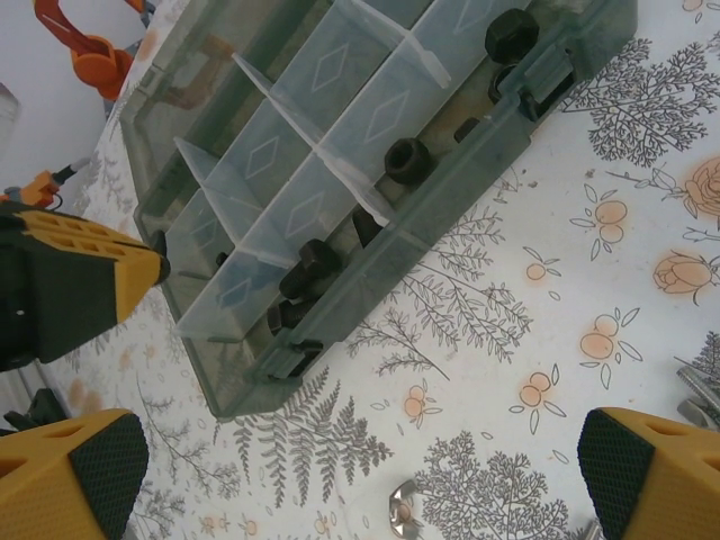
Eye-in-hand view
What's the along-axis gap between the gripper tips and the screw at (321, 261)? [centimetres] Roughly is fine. 17 centimetres.
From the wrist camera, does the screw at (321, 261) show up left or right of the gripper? Left.
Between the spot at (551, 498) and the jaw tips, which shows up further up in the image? The jaw tips.
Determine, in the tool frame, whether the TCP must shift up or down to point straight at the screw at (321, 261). Down.
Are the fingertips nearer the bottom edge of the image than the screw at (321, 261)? Yes.
